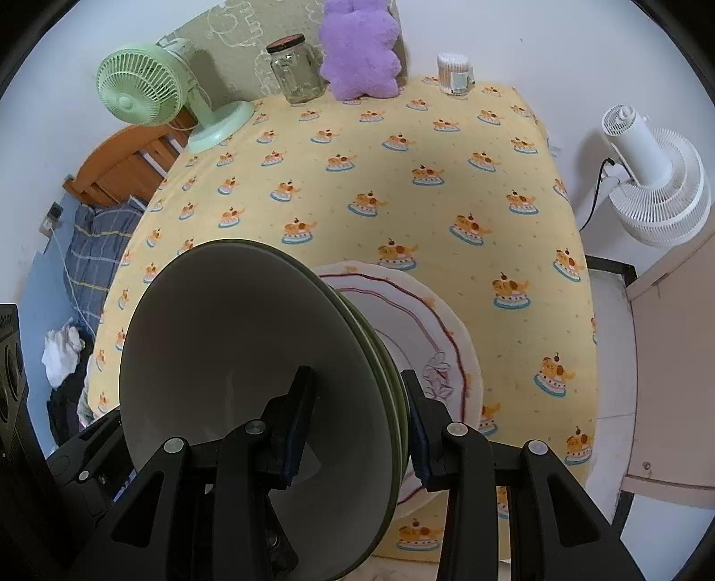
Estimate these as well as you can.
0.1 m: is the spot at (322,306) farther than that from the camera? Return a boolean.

False

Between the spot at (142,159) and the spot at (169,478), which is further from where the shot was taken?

spot at (142,159)

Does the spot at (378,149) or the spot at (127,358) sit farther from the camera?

spot at (378,149)

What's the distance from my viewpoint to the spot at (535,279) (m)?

0.221

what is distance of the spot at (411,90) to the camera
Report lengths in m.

0.363

